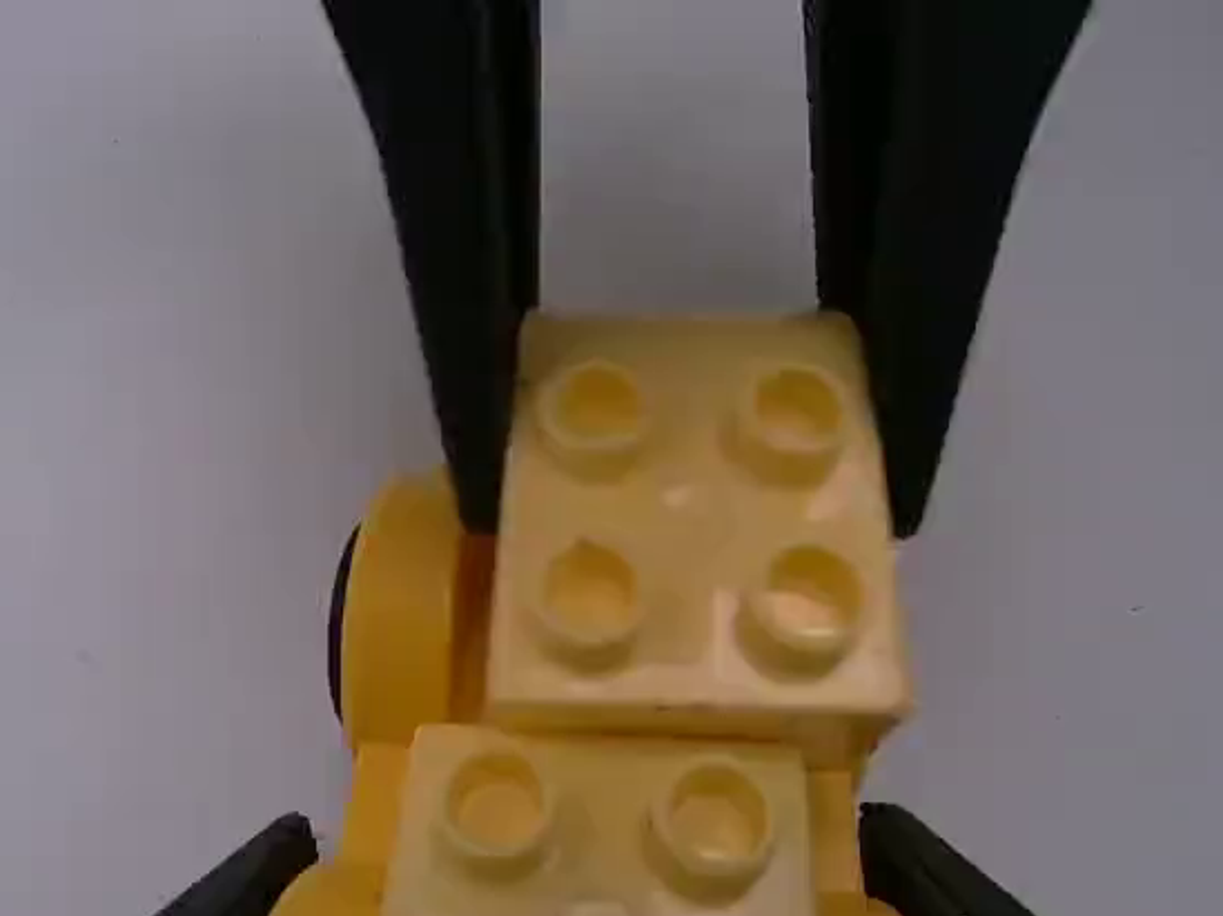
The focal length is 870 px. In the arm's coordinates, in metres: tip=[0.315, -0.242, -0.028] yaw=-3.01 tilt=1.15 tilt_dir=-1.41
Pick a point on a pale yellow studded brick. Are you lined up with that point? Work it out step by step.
Pale yellow studded brick: pixel (602, 859)
Spot straight below the gripper: (589, 859)
Gap right in the picture ≈ 0.003 m
Gap up in the picture ≈ -0.010 m
Picture right, in the arm's axes = (cos(yaw), sin(yaw)) = (cos(-3.01), sin(-3.01)) = (-0.991, -0.131)
Picture up, in the arm's axes = (-sin(yaw), cos(yaw)) = (0.131, -0.991)
Move = gap right × picture right + gap up × picture up = 0.003 × (-0.991, -0.131) + (-0.010) × (0.131, -0.991) = (-0.004, 0.010) m
Goal = tip + move = (0.315, -0.242) + (-0.004, 0.010) = (0.311, -0.232) m
Distance to move = √((-0.004)² + 0.010²) = 0.011 m
Lined up (within 0.02 m)? 0.011 < 0.02, so yes
